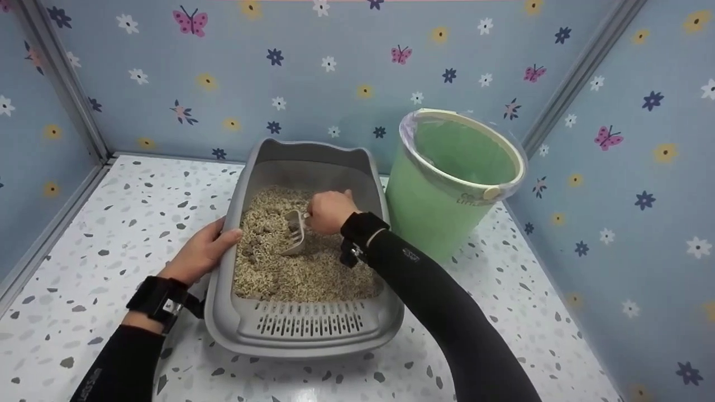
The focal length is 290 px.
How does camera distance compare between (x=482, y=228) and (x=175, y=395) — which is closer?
(x=175, y=395)

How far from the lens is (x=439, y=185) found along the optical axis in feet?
1.75

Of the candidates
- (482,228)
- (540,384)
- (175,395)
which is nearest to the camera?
(175,395)

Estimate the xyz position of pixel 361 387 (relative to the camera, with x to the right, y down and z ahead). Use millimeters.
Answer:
(-7, 314, 503)

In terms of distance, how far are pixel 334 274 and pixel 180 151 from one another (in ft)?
1.89

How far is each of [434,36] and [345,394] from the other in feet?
2.55

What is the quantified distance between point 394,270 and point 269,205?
383mm

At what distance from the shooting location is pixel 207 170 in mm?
780

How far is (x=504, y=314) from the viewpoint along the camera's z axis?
667 millimetres

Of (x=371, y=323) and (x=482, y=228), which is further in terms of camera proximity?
(x=482, y=228)

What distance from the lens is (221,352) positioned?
0.50m

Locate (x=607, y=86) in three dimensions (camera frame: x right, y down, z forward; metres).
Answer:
(0.593, -0.291, 0.721)

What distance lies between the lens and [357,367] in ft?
1.72

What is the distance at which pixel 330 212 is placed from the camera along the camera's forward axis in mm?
526

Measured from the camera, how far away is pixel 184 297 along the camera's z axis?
45.3 cm

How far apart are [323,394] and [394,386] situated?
0.12m

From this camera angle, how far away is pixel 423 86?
0.78 meters

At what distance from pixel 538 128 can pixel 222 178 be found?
3.015 ft

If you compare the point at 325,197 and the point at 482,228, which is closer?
the point at 325,197

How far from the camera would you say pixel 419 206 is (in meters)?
0.59

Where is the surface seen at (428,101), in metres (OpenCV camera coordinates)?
(0.172, -0.285, 0.808)

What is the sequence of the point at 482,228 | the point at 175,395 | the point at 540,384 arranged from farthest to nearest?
the point at 482,228 > the point at 540,384 > the point at 175,395

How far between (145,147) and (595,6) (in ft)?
3.86
